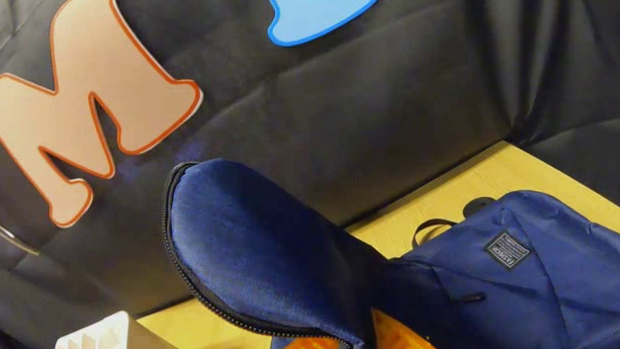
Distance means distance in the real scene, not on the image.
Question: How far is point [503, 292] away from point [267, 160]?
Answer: Roughly 32.8cm in a straight line.

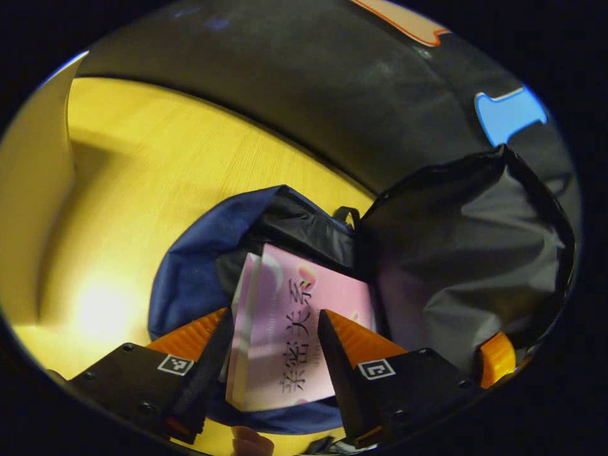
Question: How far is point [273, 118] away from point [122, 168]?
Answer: Roughly 23.4cm in a straight line.

